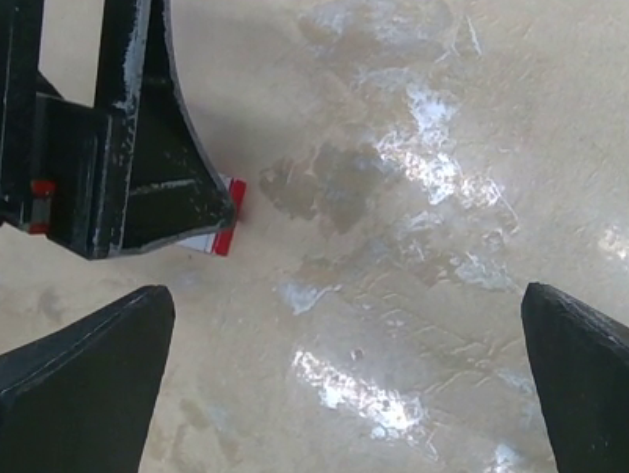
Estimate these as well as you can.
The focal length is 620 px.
<question>Which one is farther, camera-wise: pixel x=119, y=129 or pixel x=369, y=115?</question>
<answer>Pixel x=369, y=115.</answer>
<question>Camera distance of pixel x=99, y=153? [cm]</question>
<answer>20.7 cm.</answer>
<question>quick check: pixel x=598, y=73 or pixel x=30, y=398 closer to cam?</question>
<answer>Pixel x=30, y=398.</answer>
<question>Which object, pixel x=19, y=135 or pixel x=441, y=333, has more distance to the camera?</question>
<answer>Pixel x=441, y=333.</answer>
<question>I need the actual distance from pixel x=369, y=115 to pixel x=119, y=129, not the on-screen one. [cm]</question>
<answer>12.1 cm.</answer>
<question>Length of the straight line joining pixel x=598, y=73 and pixel x=99, y=153? [cm]</question>
<answer>19.1 cm.</answer>
